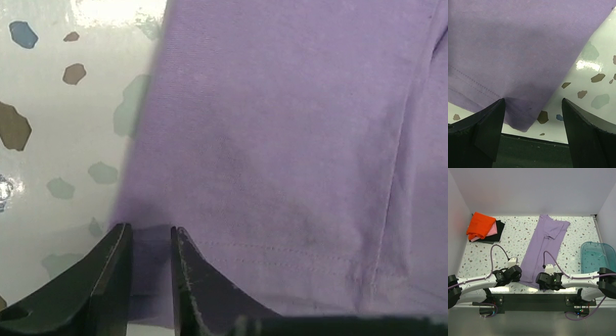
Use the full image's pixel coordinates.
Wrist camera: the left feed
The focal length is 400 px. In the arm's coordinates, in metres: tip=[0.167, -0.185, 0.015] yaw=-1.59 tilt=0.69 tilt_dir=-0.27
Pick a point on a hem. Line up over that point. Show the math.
Hem: at (269, 258)
Going straight down, the gripper lands at: (146, 227)
Gap right in the picture ≈ 0.053 m
Gap up in the picture ≈ -0.017 m
Picture right, in the arm's axes = (cos(yaw), sin(yaw)) = (cos(-1.59), sin(-1.59)) = (-0.019, -1.000)
Picture up, in the arm's axes = (-sin(yaw), cos(yaw)) = (1.000, -0.019)
Move = gap right × picture right + gap up × picture up = 0.053 × (-0.019, -1.000) + (-0.017) × (1.000, -0.019) = (-0.018, -0.053) m
New position = tip + move = (0.167, -0.185) + (-0.018, -0.053) = (0.149, -0.238) m
Distance to move = √((-0.018)² + (-0.053)²) = 0.056 m
Lined up already (within 0.02 m)? 0.056 ≥ 0.02, so no
